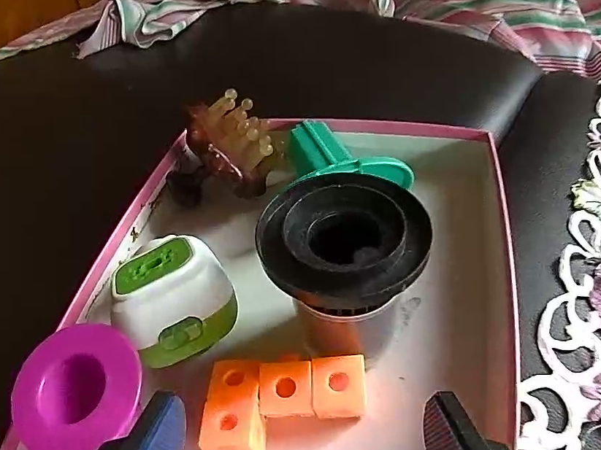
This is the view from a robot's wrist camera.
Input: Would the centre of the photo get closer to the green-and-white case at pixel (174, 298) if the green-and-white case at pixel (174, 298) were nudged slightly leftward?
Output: No.
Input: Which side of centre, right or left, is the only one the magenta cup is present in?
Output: Left.
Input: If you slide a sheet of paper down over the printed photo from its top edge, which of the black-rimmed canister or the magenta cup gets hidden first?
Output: The black-rimmed canister.
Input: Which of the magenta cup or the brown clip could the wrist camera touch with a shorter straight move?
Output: The magenta cup.
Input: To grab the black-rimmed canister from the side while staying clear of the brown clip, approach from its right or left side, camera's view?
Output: Right.
